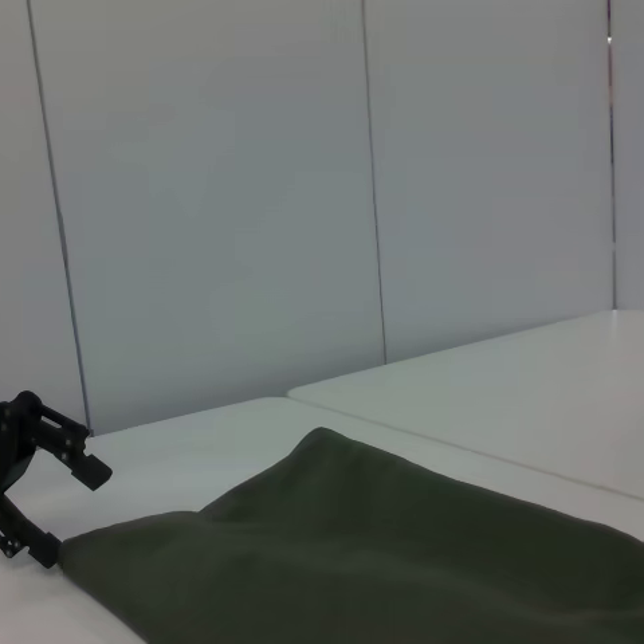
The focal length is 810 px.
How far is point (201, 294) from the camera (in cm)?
93.5
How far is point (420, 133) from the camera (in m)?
1.024
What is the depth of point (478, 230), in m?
1.084
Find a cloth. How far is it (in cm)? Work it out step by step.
Location: (352, 544)
Edges: (78, 536), (629, 536)
Size in the image = 629 - 78 = 551 px
Actual size ≈ 34.3 cm
Depth = focal length × actual size / size in the image = 810 × 34.3 / 551 = 50.4 cm
